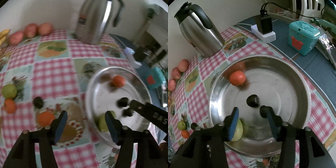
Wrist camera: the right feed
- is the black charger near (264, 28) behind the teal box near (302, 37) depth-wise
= yes
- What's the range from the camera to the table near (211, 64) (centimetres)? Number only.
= 27.0
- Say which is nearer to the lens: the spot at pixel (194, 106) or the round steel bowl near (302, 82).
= round steel bowl near (302, 82)
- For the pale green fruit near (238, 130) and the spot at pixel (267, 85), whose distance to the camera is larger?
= spot at pixel (267, 85)
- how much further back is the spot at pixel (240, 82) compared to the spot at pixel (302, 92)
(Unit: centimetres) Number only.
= 3.5
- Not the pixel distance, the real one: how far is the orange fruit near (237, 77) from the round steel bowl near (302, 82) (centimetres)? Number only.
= 14.0
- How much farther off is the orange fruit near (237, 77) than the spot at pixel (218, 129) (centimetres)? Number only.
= 10.7
